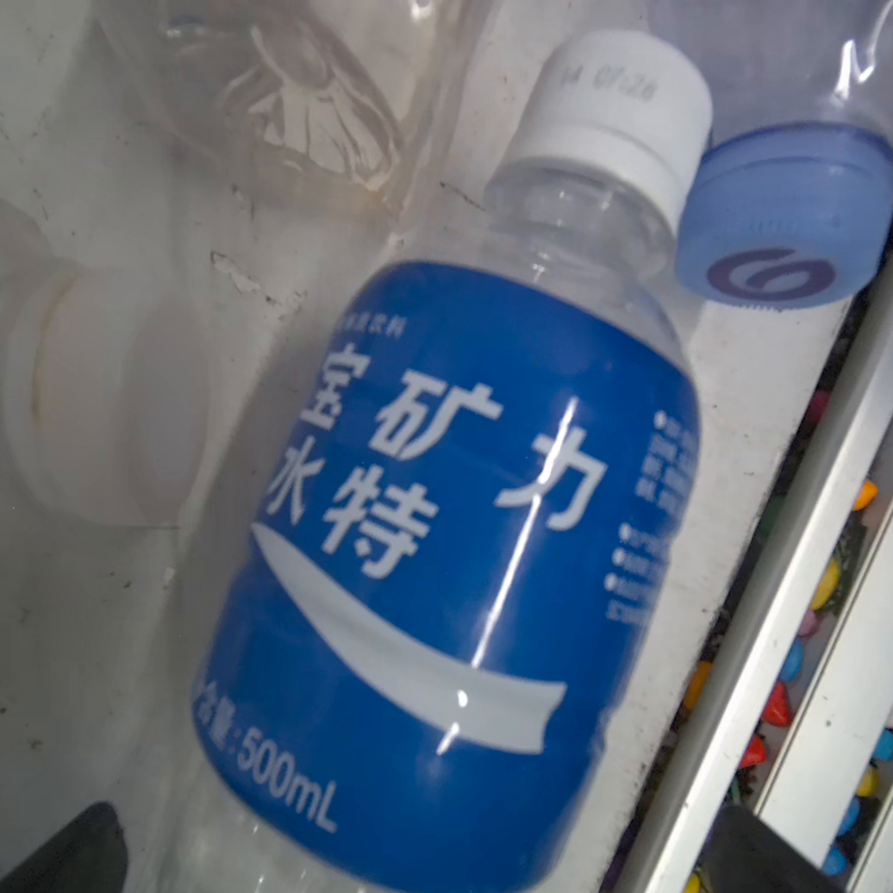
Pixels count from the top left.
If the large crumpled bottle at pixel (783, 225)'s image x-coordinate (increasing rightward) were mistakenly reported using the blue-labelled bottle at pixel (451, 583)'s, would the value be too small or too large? too small
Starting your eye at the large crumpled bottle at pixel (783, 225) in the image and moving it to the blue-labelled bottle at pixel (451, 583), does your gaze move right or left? left
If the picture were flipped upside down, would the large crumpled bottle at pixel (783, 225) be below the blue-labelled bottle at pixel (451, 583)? yes
